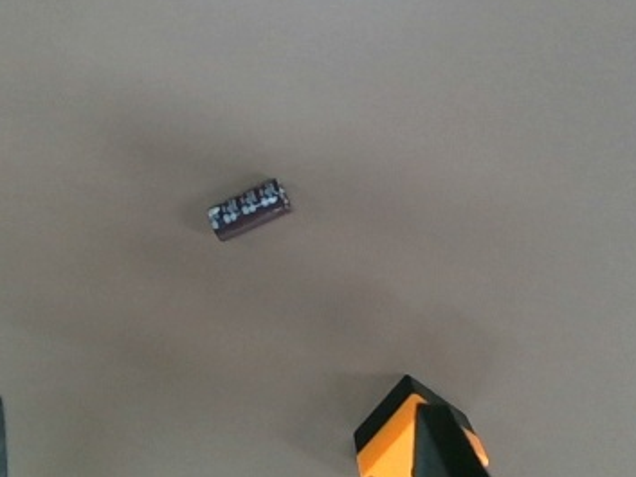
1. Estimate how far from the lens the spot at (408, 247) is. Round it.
59 cm
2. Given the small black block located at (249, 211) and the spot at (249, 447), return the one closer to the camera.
the small black block located at (249, 211)
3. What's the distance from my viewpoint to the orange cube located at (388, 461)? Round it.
58 cm
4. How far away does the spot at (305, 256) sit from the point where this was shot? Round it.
59 cm
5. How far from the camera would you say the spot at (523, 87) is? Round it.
55 cm
